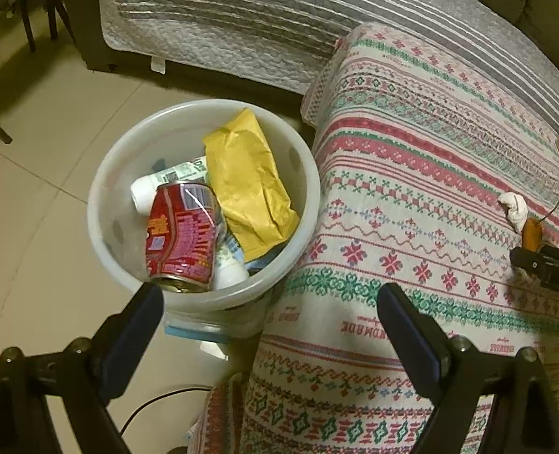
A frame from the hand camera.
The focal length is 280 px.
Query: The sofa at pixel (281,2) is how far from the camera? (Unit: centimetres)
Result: 35.1 cm
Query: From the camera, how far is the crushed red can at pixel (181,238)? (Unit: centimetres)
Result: 20.5 cm
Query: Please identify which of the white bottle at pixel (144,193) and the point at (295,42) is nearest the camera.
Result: the white bottle at pixel (144,193)
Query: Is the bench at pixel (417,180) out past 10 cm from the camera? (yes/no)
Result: yes
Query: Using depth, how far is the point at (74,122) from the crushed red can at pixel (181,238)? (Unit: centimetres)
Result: 64.7 cm
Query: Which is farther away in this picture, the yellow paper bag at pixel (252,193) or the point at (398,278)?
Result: the yellow paper bag at pixel (252,193)
